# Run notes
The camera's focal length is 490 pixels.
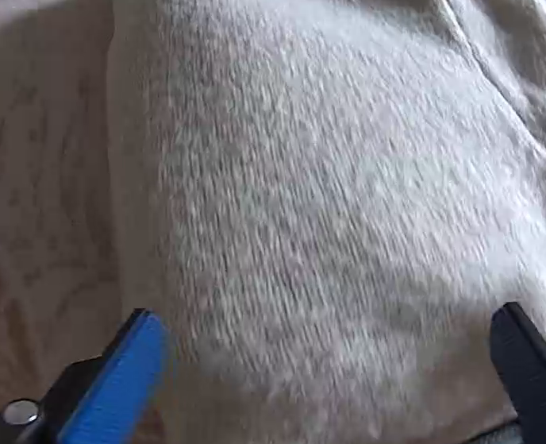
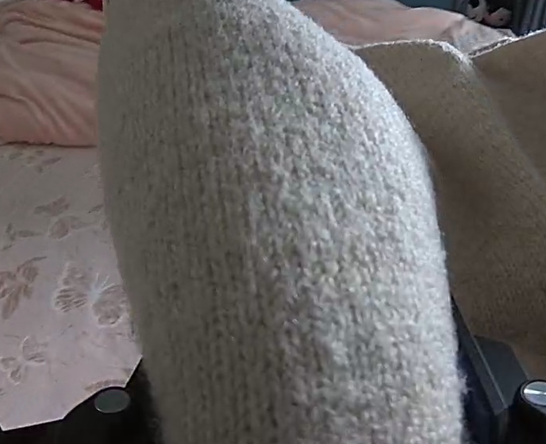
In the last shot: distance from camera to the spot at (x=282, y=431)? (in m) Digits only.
0.068
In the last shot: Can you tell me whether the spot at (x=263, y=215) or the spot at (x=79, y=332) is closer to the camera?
spot at (x=263, y=215)
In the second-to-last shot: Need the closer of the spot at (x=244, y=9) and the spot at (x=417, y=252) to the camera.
spot at (x=417, y=252)
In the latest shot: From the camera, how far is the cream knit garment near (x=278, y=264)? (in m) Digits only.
0.077
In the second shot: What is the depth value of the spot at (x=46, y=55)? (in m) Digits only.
1.012
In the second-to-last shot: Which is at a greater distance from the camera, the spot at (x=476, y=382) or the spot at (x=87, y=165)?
spot at (x=87, y=165)
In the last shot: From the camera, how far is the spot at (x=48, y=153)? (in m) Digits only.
0.945
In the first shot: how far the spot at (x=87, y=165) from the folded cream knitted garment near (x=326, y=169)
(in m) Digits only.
0.117
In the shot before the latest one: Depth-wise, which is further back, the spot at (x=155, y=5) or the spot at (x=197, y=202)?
spot at (x=155, y=5)
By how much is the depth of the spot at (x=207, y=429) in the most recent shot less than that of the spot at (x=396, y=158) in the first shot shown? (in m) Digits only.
0.116
